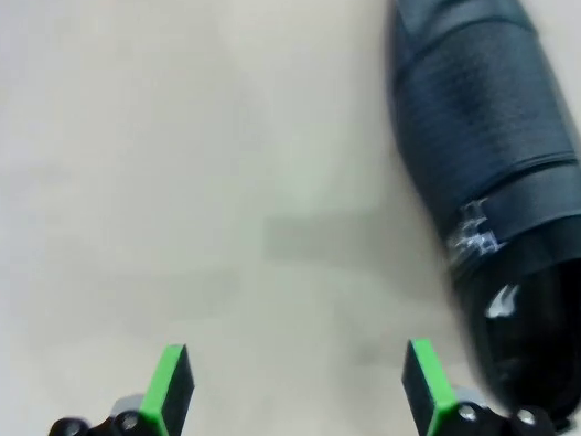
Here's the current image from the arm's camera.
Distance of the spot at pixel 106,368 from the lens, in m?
0.309 meters from the camera.
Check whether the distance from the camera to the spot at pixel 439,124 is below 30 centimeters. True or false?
true
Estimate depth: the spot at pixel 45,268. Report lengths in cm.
It's about 29.2 centimeters away.
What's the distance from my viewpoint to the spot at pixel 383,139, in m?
Close to 0.225 meters.
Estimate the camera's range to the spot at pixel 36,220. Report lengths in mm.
It's roughly 281 millimeters from the lens.
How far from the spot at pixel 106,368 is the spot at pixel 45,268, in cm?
10.1 centimeters or so.
